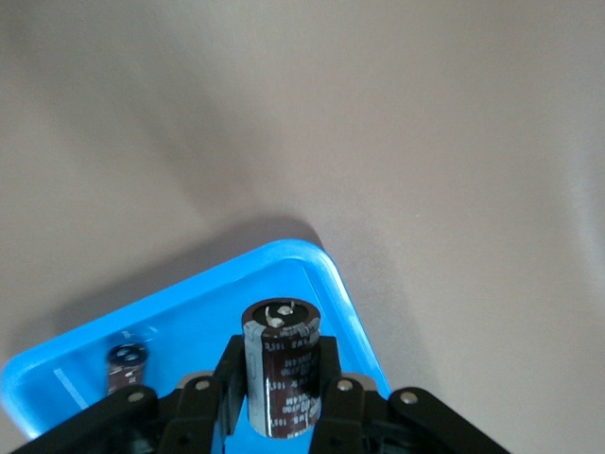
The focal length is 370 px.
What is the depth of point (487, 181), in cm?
28.3
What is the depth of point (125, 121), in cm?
24.9
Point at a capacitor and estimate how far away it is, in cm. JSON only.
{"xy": [280, 325], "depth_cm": 13.3}
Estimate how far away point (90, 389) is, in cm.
29.6
